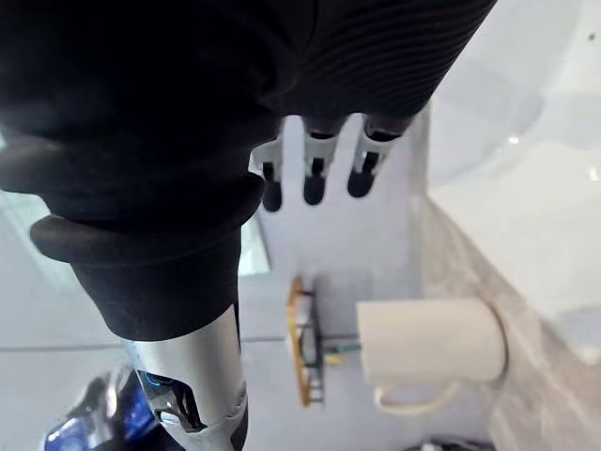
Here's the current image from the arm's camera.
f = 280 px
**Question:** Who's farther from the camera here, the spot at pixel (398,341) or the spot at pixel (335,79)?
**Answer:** the spot at pixel (398,341)

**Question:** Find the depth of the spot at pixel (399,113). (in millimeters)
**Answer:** 91 mm

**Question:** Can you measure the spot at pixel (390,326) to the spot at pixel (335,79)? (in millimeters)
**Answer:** 264 mm

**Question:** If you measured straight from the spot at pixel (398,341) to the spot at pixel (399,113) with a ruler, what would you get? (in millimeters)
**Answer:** 244 mm

